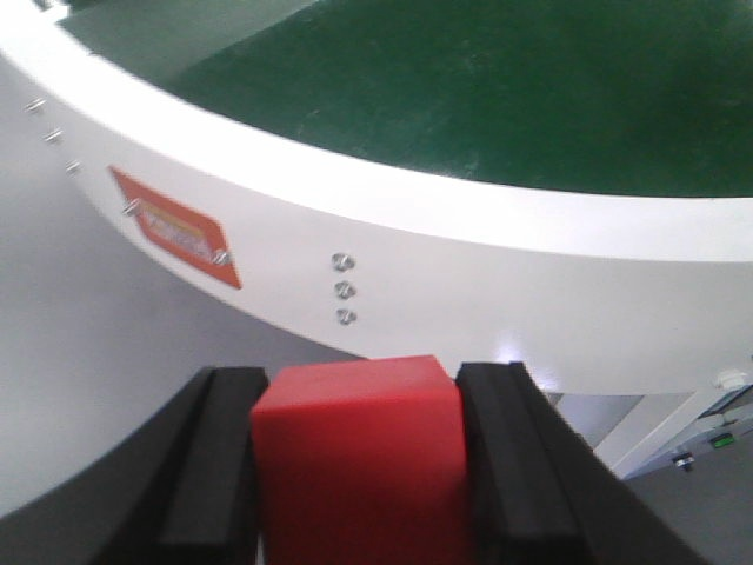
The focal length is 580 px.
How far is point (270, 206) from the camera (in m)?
0.458
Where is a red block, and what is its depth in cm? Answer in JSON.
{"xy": [359, 446], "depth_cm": 9.3}
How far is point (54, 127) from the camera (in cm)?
58.5
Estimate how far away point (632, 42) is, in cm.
60.5
